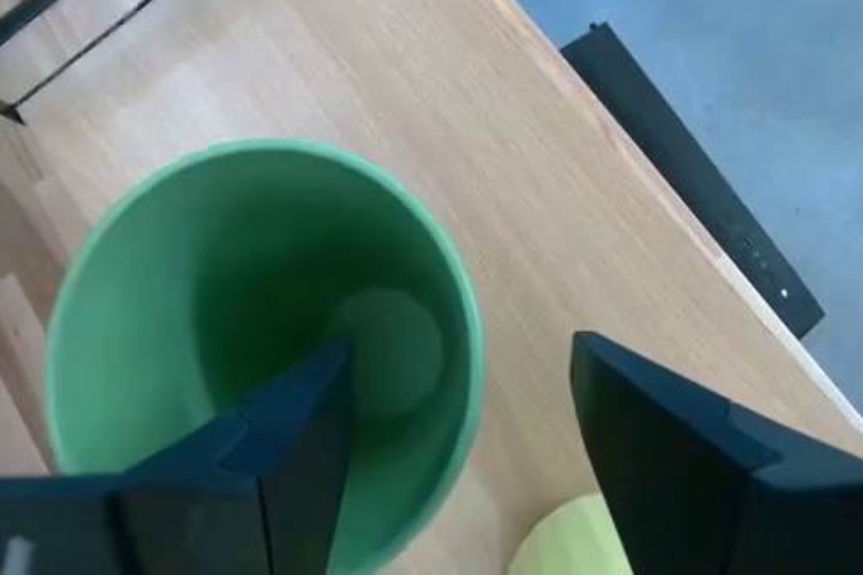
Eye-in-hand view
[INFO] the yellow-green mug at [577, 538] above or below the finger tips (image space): Below
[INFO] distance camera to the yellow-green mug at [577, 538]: 212 millimetres
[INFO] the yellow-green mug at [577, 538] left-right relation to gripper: Right
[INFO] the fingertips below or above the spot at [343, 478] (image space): Above
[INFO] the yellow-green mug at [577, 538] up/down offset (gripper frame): Down: 115 millimetres
